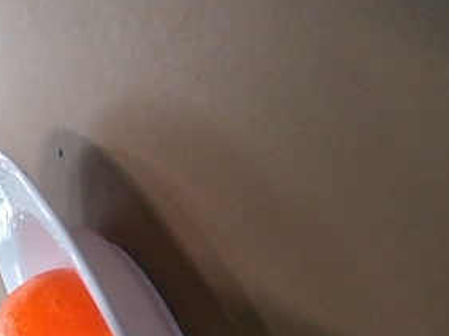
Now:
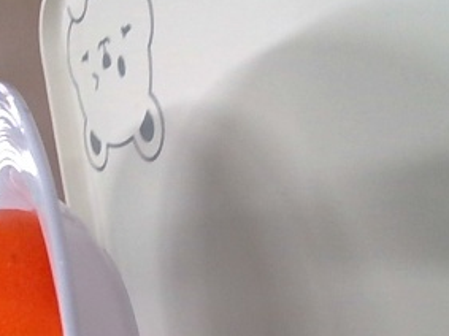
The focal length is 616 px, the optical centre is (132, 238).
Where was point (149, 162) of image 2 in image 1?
out of view
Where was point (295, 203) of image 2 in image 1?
out of view
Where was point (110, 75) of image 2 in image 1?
out of view
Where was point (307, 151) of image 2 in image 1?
out of view
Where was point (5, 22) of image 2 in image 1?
out of view
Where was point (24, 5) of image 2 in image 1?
out of view
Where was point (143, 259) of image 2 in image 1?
out of view
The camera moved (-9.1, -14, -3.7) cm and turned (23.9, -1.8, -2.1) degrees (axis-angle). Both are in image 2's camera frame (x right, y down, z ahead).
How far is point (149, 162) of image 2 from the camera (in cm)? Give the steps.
Same point in image 1: out of view, so can't triangulate
Depth by eye: about 31.0 cm
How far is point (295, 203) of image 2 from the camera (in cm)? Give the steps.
Same point in image 1: out of view, so can't triangulate
Depth by eye: about 21.7 cm
